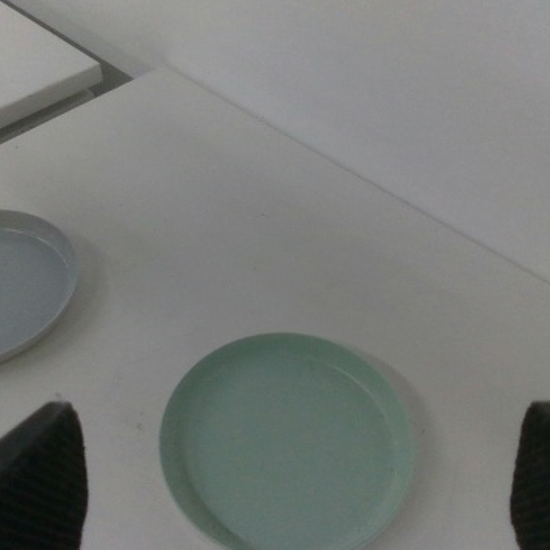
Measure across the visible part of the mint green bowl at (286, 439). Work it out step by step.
Actual size ≈ 18.9 cm
Opposite edges: (160, 441), (413, 441)
Size in pixels = 413 − 160 = 253 px
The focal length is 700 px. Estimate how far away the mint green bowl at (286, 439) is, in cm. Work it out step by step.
Depth = focal length × actual size / size in pixels = 700 × 18.9 / 253 = 52.3 cm
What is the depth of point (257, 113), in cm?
82.6
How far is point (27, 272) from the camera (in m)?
0.647
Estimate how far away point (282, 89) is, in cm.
77.4
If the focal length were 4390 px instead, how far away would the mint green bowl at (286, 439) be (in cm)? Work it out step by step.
Depth = focal length × actual size / size in pixels = 4390 × 18.9 / 253 = 327.9 cm
